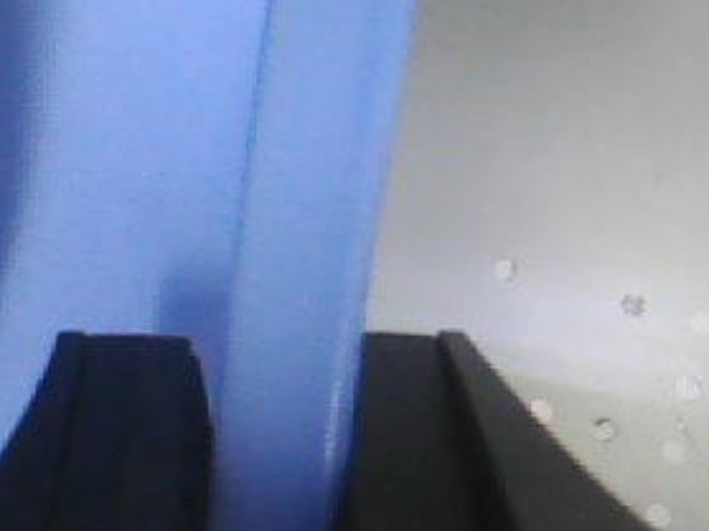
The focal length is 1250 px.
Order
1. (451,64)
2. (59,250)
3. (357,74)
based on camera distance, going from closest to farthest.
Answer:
(357,74) → (59,250) → (451,64)

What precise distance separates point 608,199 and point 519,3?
19.2 centimetres

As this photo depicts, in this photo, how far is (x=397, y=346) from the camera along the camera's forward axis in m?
0.11

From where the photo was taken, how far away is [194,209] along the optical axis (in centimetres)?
15.4

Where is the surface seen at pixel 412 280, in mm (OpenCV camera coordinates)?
(55, 14, 1219)

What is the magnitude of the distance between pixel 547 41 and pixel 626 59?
0.07 meters

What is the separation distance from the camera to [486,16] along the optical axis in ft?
3.78

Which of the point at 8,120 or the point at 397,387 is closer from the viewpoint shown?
the point at 397,387

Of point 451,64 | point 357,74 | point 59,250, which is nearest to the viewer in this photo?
point 357,74

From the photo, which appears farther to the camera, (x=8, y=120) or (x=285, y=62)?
(x=8, y=120)

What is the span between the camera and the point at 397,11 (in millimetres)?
96

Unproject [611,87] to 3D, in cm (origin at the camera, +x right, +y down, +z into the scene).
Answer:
(22.7, -15.8, 112.6)

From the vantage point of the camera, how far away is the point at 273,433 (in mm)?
98

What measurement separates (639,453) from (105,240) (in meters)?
1.06

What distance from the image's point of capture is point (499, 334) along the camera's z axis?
1.18 m

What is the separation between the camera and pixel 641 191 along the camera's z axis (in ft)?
3.72

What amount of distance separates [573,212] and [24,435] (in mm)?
1086

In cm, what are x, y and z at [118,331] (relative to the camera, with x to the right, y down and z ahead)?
(-2.9, 0.8, 15.5)

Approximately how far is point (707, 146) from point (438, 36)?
26.0cm

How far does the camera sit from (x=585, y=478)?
3.65 inches

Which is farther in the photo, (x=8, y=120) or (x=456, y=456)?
(x=8, y=120)

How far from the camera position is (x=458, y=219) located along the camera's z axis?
46.87 inches

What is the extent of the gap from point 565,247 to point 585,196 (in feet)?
0.16
